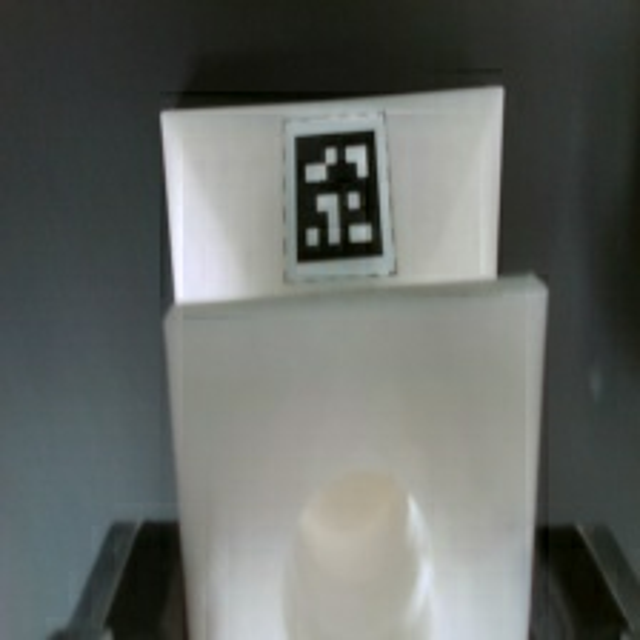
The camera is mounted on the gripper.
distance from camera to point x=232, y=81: 120 millimeters
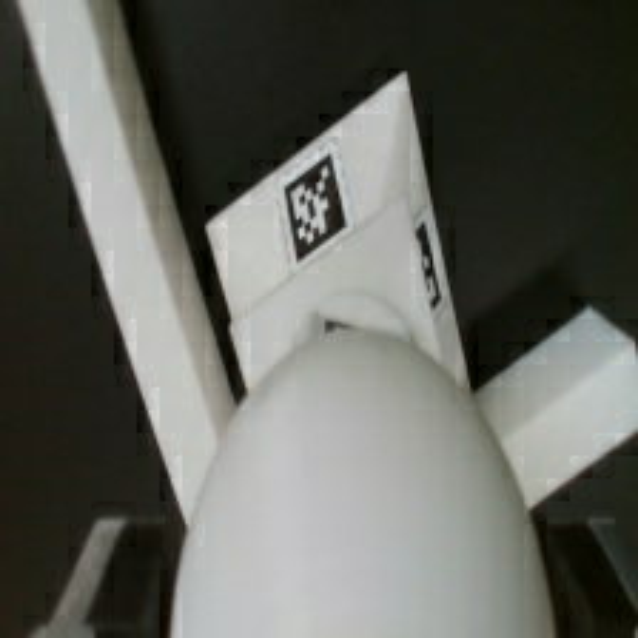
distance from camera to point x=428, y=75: 184 millimeters
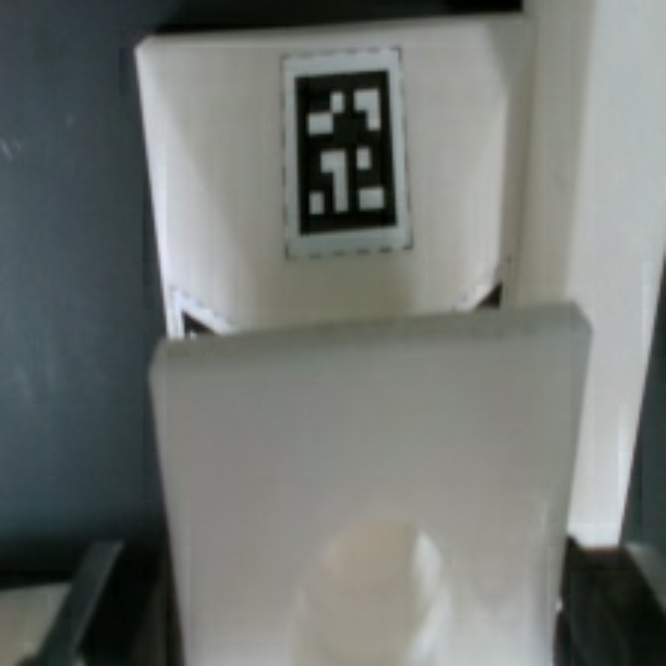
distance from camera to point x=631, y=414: 102 millimeters
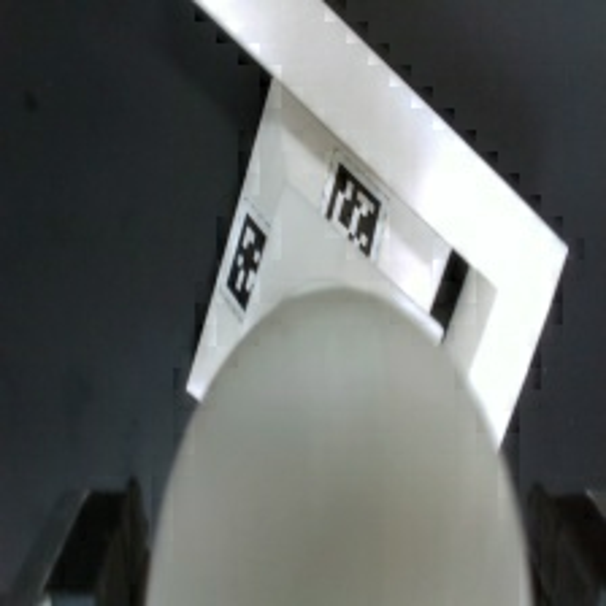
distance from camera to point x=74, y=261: 186 millimeters
